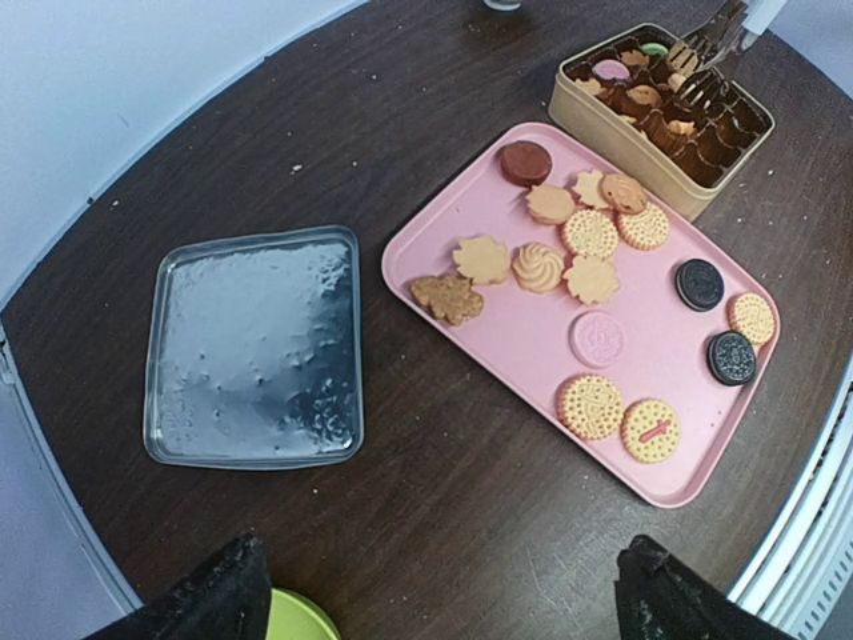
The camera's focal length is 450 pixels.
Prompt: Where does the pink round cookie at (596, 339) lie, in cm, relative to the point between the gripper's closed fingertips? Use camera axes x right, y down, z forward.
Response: (11.9, -4.9, 23.2)

